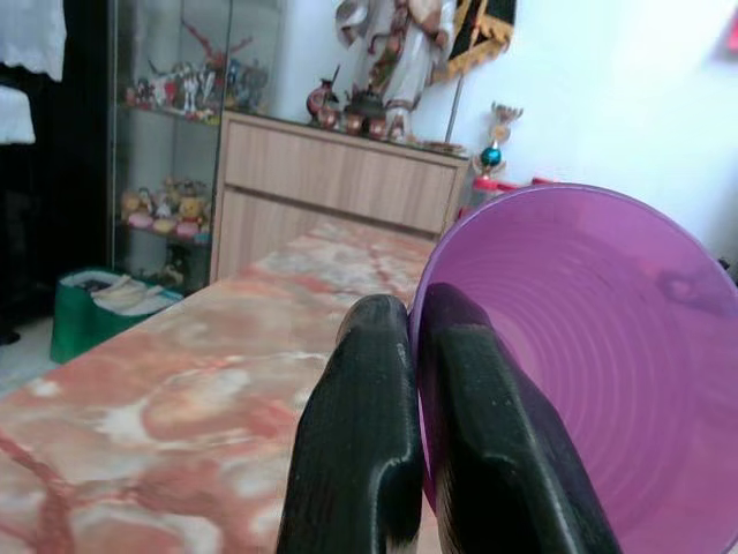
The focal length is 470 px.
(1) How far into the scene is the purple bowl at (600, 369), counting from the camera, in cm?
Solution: 13.1 cm.
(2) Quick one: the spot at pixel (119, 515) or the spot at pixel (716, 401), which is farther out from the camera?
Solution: The spot at pixel (119, 515).
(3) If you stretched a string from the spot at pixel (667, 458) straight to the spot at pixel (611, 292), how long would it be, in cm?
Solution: 4.3 cm.
